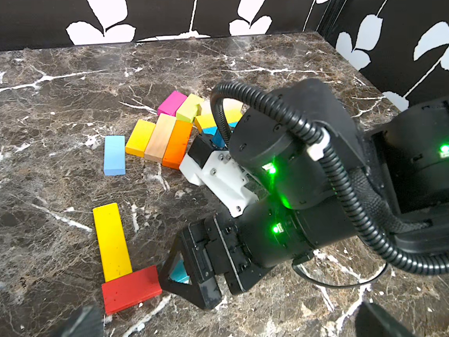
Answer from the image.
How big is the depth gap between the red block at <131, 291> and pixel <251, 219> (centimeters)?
Around 5.9 centimeters deeper.

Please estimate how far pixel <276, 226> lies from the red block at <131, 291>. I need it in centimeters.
Roughly 18.3 centimeters.

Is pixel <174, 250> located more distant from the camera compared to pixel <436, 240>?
Yes

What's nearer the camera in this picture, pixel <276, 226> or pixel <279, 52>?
Looks like pixel <276, 226>.

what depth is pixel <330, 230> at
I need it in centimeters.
Approximately 19.5 centimeters.

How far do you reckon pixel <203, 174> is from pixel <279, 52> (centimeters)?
About 55.3 centimeters, straight-line.

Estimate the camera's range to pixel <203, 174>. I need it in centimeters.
27.2 centimeters, roughly.

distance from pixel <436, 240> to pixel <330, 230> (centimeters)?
Roughly 6.4 centimeters.

